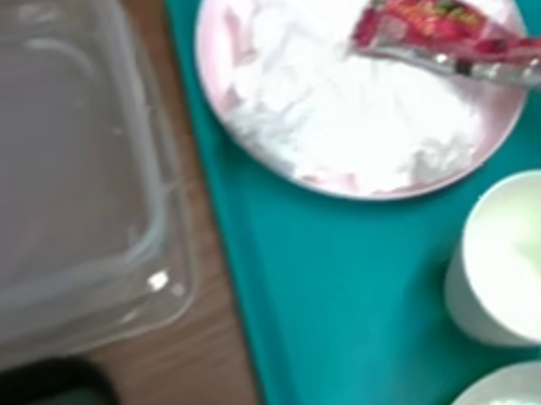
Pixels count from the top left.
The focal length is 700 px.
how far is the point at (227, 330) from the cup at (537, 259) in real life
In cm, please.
16.1 cm.
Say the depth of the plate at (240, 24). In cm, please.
40.2 cm.
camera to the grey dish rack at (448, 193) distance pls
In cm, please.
I can't find the grey dish rack in this picture.
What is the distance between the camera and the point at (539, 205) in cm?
30.8 cm.
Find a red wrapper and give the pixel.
(464, 24)
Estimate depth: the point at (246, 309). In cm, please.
35.2 cm.
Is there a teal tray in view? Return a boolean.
True
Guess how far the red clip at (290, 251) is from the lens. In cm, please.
I can't see the red clip here.
